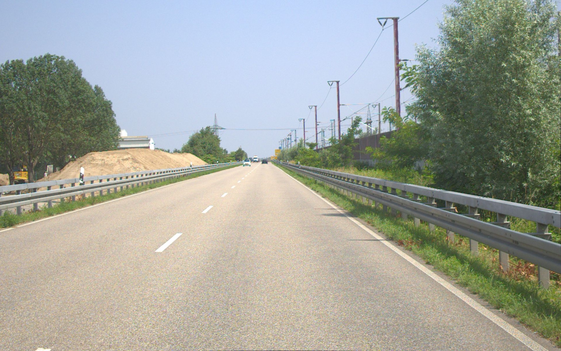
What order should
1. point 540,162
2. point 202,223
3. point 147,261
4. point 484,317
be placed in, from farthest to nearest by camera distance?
point 540,162 → point 202,223 → point 147,261 → point 484,317

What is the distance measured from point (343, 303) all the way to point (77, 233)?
10339 mm

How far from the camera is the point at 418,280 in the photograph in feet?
40.5

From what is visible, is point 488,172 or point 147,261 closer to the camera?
point 147,261

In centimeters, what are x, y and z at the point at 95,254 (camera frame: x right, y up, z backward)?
(-283, -127, -1547)

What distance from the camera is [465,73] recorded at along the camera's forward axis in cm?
2529

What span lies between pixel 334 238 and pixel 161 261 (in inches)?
200

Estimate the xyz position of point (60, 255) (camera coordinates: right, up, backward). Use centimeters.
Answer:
(-333, -127, -1526)

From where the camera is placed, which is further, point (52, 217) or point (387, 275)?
point (52, 217)

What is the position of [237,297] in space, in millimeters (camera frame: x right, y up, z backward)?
(-444, -1340, -10814)

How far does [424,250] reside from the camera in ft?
51.2

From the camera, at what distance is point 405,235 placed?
1814cm

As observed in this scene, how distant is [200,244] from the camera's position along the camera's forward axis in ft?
56.6

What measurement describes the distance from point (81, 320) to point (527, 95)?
16148mm

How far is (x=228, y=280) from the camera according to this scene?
12340mm

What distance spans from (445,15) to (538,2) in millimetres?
2780

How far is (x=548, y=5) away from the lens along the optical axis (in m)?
23.6

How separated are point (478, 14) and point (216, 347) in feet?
61.1

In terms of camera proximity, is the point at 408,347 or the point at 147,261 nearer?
the point at 408,347

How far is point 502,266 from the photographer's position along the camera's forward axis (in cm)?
1374

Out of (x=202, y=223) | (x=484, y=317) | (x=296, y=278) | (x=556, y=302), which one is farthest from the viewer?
(x=202, y=223)

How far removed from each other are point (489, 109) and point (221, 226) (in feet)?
23.0

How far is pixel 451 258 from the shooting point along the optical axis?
14.2 m
